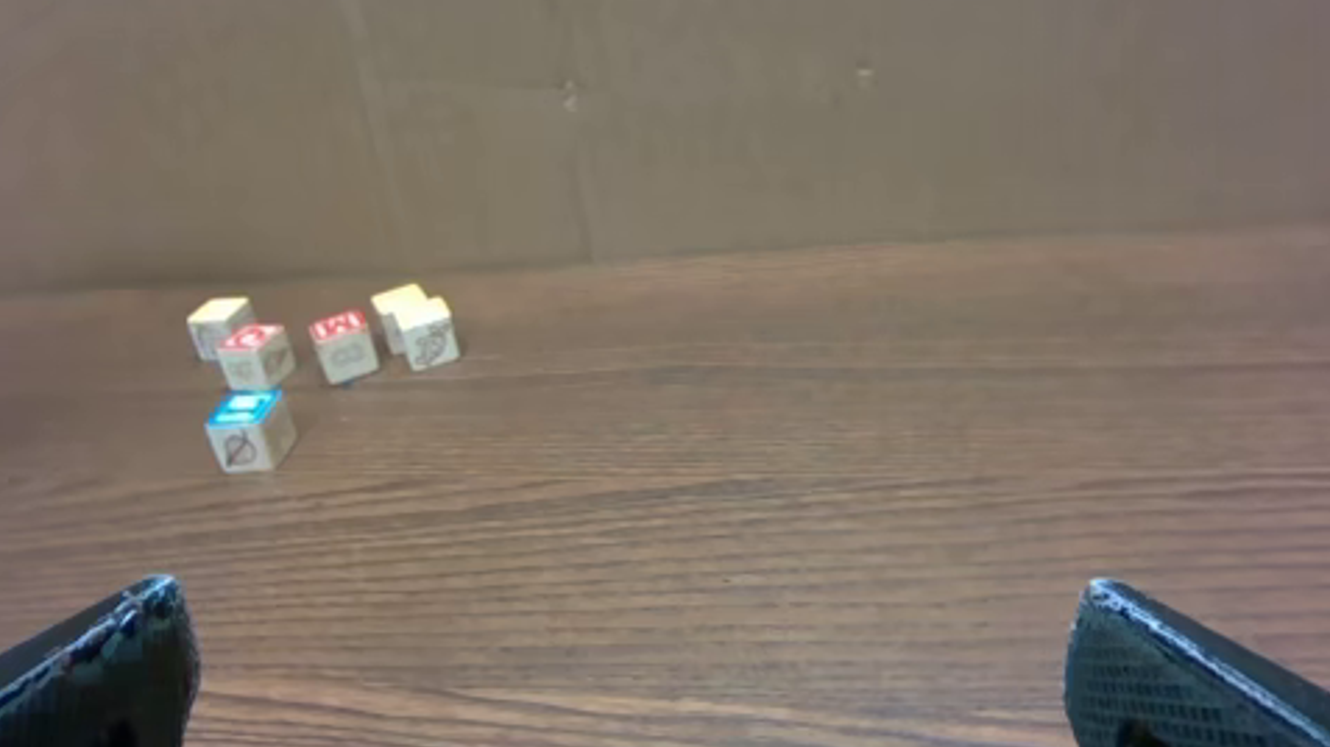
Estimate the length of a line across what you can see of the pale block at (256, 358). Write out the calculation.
Physical size ≈ 4.0 cm
Edge pixels: (223, 372), (288, 346)
Apparent size = sqrt((288 - 223)^2 + (372 - 346)^2) = 70 px
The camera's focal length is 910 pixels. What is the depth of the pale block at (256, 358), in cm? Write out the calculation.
Distance = focal length * physical size / apparent size = 910 * 4.0 / 70 = 52.0 cm
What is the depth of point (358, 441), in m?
0.481
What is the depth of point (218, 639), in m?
0.362
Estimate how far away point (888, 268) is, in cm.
57.8
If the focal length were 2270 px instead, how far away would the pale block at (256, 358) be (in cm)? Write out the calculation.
Distance = focal length * physical size / apparent size = 2270 * 4.0 / 70 = 129.7 cm
